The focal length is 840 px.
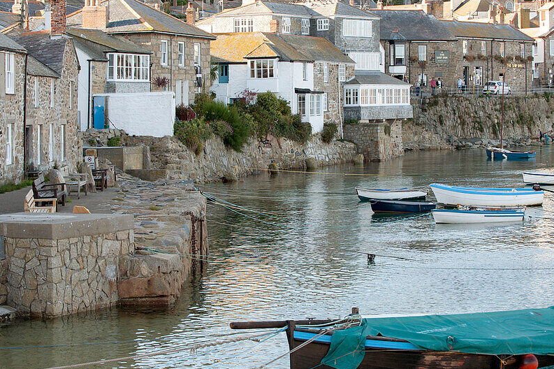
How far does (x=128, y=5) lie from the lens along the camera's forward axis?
190 ft

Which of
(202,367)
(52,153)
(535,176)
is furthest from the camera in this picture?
(535,176)

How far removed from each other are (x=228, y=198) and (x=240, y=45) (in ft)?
79.5

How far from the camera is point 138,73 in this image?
53.9 m

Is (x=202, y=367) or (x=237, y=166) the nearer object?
(x=202, y=367)

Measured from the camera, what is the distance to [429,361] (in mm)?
16199

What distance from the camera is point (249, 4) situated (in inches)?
2877

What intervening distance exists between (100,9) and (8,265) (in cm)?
3992

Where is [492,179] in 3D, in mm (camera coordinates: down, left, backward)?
(-357, -14485, -56693)

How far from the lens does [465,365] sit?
16488mm

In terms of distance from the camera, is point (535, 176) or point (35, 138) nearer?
point (35, 138)

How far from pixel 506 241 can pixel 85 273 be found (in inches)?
805

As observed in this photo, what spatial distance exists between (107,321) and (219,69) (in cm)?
4695

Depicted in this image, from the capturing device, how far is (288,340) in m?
16.0

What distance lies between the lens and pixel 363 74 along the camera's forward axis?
7652 centimetres

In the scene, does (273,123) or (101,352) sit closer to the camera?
(101,352)

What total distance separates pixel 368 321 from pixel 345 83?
5707cm

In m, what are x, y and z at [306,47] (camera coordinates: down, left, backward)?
(-11.42, -2.45, -70.07)

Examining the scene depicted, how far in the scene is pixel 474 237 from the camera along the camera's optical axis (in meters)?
36.5

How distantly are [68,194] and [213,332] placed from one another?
13896mm

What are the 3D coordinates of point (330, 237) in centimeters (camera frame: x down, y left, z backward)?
(225, -224, -3555)

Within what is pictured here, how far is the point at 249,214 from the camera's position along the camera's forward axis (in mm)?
41133

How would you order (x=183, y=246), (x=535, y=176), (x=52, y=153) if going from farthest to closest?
(x=535, y=176), (x=52, y=153), (x=183, y=246)
